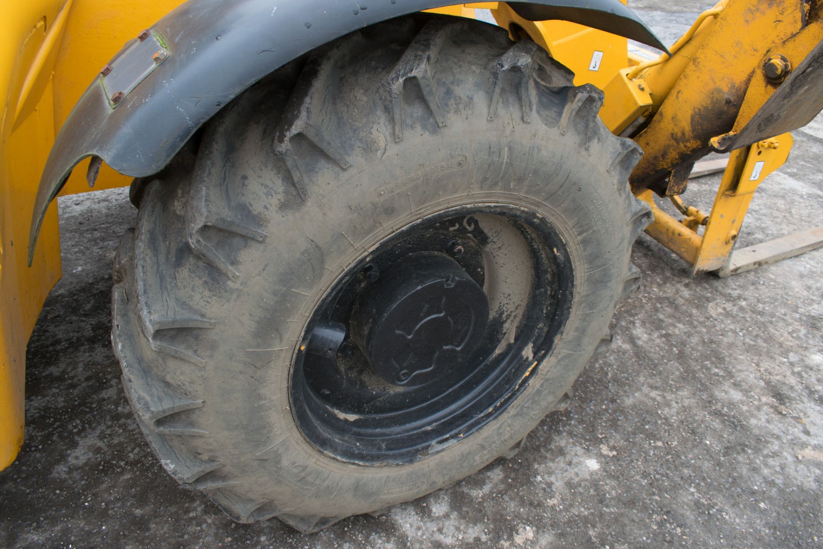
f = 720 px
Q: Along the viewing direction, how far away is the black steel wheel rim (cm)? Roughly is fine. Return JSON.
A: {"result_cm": 174}
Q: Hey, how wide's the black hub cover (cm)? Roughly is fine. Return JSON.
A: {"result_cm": 31}
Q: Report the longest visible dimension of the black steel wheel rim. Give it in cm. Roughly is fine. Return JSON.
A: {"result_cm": 81}
